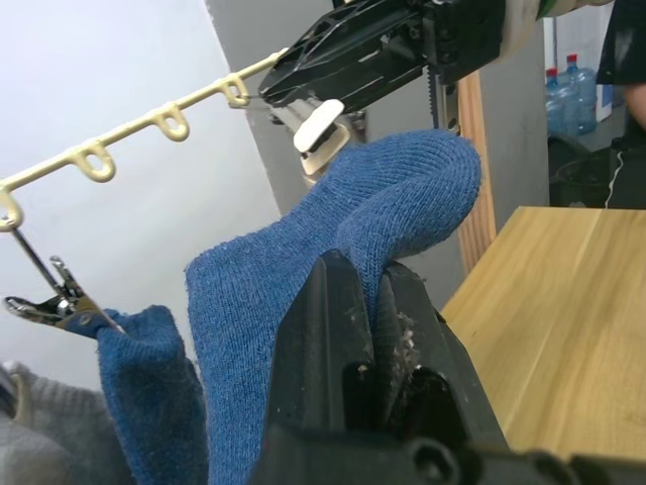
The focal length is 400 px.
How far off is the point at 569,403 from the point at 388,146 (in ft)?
0.912

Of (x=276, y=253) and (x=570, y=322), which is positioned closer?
(x=276, y=253)

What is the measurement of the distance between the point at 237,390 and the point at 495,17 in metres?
0.170

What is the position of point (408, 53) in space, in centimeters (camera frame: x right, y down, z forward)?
(3.7, -7.7, 16.1)

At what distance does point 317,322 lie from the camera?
2.68 inches

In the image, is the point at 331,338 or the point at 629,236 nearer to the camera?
the point at 331,338

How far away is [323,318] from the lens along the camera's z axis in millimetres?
68

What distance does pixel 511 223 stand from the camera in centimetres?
45.5

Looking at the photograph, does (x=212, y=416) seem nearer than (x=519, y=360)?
Yes

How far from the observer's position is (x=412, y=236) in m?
0.090

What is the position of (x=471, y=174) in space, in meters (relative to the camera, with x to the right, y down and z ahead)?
(0.036, -0.016, 0.093)

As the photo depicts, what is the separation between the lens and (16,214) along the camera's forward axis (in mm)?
138

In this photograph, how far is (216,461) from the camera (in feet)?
0.303

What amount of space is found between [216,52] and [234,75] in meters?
0.746

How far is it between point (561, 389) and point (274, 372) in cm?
31.0

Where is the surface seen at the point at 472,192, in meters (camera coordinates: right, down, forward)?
(0.037, -0.011, 0.093)

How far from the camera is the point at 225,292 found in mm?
110

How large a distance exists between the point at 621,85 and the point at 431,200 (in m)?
0.971

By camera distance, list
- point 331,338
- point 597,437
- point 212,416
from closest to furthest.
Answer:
1. point 331,338
2. point 212,416
3. point 597,437

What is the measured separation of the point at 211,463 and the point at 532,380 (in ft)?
0.956

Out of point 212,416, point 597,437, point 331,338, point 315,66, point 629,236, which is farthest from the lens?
point 629,236

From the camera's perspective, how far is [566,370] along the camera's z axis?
302mm

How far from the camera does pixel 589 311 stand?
1.090 ft
